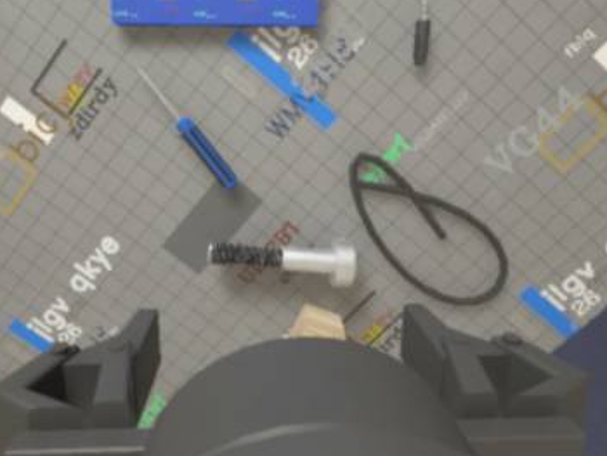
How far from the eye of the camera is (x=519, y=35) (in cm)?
30.4

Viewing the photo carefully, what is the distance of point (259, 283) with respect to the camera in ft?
1.174

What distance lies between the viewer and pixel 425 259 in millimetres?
361

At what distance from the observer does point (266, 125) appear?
0.311m

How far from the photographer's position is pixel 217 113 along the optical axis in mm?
305

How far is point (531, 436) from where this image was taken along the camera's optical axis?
98mm

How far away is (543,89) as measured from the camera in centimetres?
31.9

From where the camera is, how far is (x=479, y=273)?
369mm

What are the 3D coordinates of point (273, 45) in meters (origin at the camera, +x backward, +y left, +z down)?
(-0.291, 0.025, -0.137)

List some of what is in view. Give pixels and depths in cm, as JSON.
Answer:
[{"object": "plug", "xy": [422, 37], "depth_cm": 28.9}, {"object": "screwdriver", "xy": [196, 141], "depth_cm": 29.8}, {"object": "cube", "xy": [318, 323], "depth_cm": 34.5}, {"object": "bolt", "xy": [293, 259], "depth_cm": 32.2}]
